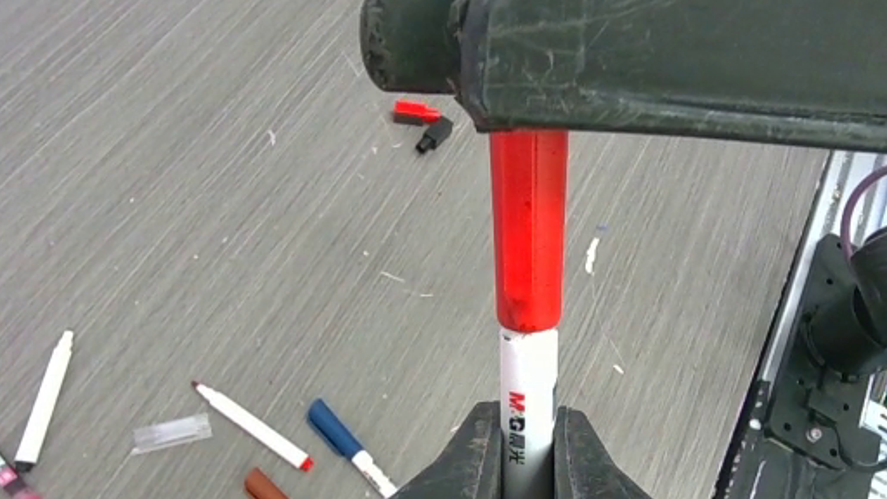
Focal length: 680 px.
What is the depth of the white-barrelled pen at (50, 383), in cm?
37.9
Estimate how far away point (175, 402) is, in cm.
40.2
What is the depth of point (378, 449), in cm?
42.3
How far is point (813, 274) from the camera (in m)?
0.56
